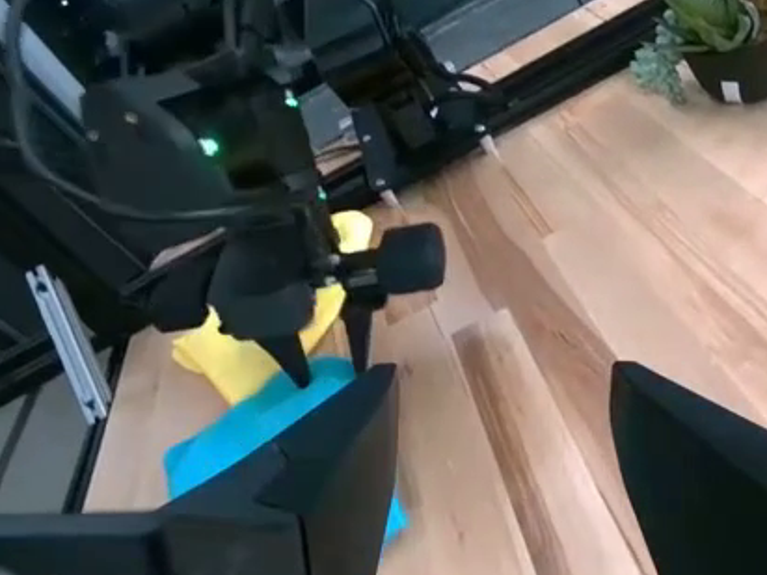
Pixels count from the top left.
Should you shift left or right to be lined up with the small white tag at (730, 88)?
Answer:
right
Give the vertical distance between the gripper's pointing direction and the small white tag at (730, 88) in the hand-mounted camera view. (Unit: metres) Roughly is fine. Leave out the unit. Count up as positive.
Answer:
0.04
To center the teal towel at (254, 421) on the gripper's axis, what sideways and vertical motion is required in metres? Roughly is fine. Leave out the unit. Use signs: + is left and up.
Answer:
(0.14, -0.17)
